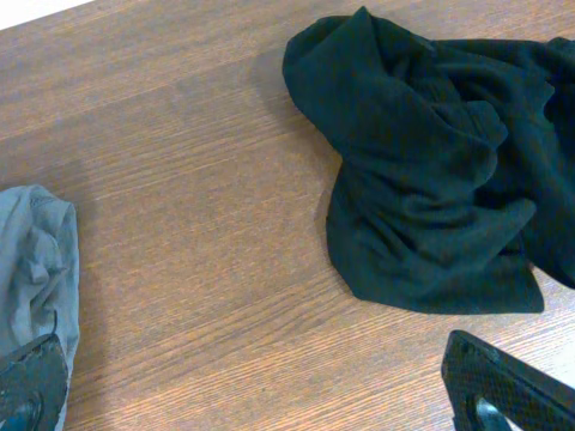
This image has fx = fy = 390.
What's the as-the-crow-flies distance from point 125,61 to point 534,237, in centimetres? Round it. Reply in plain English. A straight line from point 125,61 to point 534,237 would be 41 cm long.
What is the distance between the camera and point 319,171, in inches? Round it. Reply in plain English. The distance from the camera to point 319,171 is 14 in.
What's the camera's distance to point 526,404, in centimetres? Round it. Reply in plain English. The camera sees point 526,404 at a depth of 7 cm.
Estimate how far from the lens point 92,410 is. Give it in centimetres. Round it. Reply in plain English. The z-distance from the camera to point 92,410 is 29 cm.
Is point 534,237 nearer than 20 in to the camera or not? yes
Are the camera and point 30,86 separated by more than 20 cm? yes
